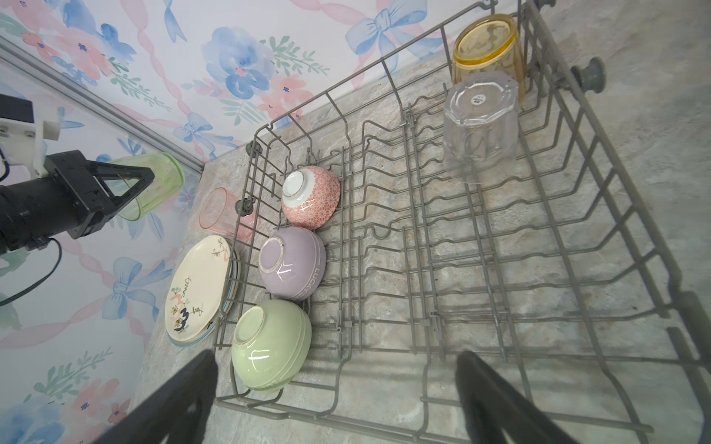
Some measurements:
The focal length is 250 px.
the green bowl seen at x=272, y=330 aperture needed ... 3.9 in
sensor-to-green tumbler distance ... 15.4 in
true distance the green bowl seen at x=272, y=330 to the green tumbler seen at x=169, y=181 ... 10.7 in
